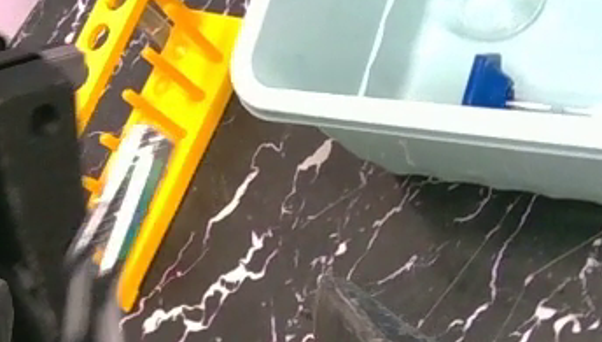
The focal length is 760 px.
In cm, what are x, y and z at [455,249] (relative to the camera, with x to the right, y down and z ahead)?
(8.7, 4.6, 44.9)

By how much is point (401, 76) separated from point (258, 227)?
135 mm

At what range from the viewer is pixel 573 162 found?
0.331 metres

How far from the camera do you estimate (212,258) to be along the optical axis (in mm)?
524

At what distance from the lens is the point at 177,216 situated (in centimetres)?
55.1

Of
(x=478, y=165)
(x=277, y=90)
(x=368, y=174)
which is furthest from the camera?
(x=368, y=174)

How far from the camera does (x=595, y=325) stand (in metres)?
0.401

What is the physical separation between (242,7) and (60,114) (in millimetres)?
451

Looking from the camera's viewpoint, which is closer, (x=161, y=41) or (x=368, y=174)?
(x=368, y=174)

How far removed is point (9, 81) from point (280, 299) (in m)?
0.349

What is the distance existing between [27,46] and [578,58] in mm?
501

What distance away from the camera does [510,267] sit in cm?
43.1

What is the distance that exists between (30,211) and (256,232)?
1.177ft

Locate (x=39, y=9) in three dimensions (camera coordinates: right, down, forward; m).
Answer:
(-0.259, -0.159, 0.727)

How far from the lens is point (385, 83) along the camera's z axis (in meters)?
0.484

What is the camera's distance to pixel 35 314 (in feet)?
0.527

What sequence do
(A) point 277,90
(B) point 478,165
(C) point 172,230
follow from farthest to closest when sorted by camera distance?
(C) point 172,230 → (B) point 478,165 → (A) point 277,90

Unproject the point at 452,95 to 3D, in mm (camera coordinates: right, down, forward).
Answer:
(90, -45, 482)

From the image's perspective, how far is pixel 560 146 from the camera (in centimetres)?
29.5

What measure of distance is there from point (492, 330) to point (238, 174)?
0.675 feet

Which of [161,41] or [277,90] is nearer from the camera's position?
[277,90]

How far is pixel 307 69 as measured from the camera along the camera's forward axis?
1.368 feet

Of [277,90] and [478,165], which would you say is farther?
[478,165]
